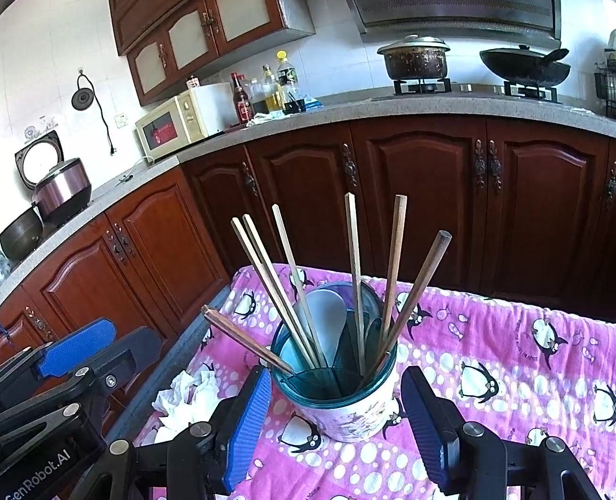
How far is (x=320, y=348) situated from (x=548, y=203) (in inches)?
32.22

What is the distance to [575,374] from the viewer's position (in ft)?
0.707

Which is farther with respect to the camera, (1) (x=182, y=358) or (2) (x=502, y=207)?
(1) (x=182, y=358)

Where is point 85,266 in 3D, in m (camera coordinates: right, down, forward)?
(-0.817, 0.017, 0.839)

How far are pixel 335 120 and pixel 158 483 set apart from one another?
0.903m

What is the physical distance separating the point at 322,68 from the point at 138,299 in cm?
134.3

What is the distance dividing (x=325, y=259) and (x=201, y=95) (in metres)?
1.027

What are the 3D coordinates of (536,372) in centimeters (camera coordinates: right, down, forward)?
(27.9, 13.8, 25.0)

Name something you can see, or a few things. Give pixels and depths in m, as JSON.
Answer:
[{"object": "pink penguin-print cloth", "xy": [542, 389], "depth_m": 0.235}, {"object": "pot", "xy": [416, 61], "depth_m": 0.757}, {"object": "microwave", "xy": [178, 125], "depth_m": 1.302}, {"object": "utensil holder", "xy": [346, 401], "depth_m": 0.207}, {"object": "crumpled white tissue", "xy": [187, 396], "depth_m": 0.358}, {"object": "white plastic rice spoon", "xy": [322, 313], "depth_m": 0.296}]

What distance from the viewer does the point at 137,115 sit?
1.452m

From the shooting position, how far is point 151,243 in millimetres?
1102

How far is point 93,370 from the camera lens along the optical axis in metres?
0.091

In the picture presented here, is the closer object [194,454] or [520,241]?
[194,454]

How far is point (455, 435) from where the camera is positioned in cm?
6.3

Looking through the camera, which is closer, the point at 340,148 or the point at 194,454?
the point at 194,454

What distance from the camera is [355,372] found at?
27.5cm

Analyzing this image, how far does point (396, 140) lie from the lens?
2.598ft

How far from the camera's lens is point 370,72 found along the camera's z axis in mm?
1174
